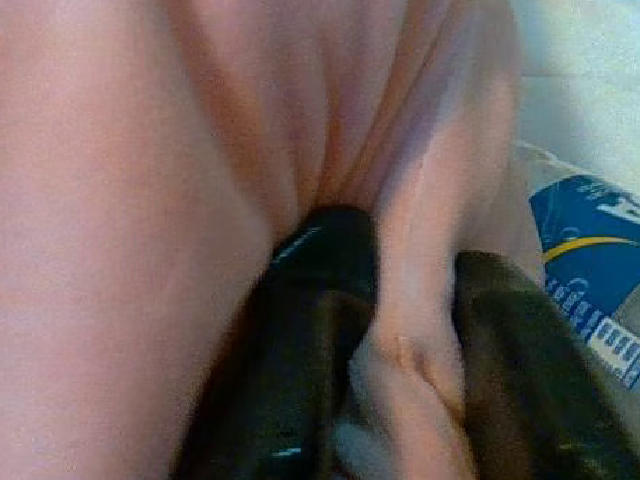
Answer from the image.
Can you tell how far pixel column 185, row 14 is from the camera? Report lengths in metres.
Approximately 0.061 m.
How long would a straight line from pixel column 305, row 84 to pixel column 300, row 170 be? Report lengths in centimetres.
They're about 1.2 cm apart.
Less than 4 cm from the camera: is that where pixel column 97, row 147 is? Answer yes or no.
No
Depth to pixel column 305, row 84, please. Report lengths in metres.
0.073 m, roughly.
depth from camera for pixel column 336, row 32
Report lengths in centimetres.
7.4 cm, roughly.
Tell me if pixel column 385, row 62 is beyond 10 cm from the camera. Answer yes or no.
No
